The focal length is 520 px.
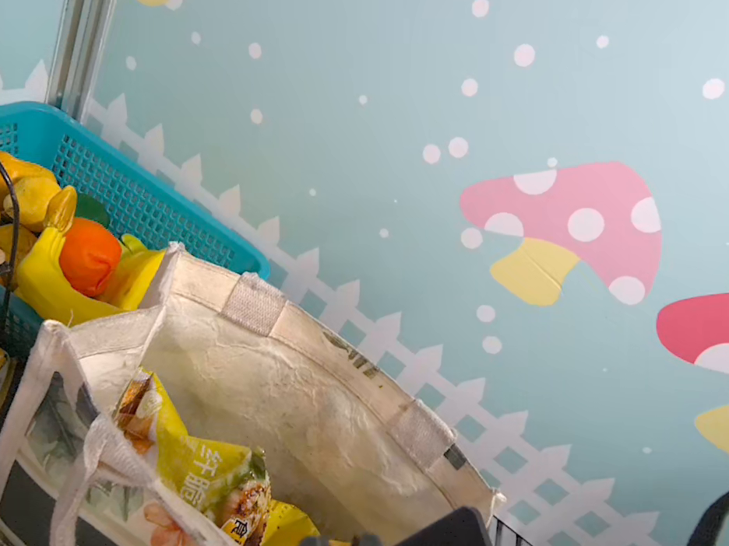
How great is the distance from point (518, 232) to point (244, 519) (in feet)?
1.192

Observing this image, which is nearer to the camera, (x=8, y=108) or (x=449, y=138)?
(x=449, y=138)

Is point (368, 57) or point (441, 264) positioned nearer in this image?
point (368, 57)

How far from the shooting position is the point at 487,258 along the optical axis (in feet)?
1.841

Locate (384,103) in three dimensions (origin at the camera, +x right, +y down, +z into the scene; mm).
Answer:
(19, -162, 535)

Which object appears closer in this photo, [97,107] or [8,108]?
[8,108]

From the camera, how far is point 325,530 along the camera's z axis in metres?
0.419

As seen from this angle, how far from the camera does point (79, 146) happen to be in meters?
0.623

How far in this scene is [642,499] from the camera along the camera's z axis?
0.612 m

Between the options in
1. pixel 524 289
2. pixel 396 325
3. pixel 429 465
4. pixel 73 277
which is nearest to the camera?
pixel 429 465

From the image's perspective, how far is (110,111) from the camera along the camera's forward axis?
64.1cm

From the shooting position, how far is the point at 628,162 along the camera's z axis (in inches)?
19.19

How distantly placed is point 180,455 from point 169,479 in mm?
15

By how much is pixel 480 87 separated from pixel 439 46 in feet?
0.176

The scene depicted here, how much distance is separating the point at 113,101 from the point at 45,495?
0.482m

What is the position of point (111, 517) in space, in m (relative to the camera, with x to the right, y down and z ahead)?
(-0.148, 0.134, 0.298)

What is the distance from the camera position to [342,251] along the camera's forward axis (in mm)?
612

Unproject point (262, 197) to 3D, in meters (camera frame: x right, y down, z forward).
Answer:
(-0.122, -0.084, 0.618)

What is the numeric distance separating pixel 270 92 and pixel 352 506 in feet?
1.315

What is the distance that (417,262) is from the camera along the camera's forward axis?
1.926 feet

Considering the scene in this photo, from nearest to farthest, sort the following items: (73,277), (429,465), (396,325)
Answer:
1. (429,465)
2. (73,277)
3. (396,325)

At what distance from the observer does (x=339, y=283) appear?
2.062ft

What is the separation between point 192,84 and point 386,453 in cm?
44.2
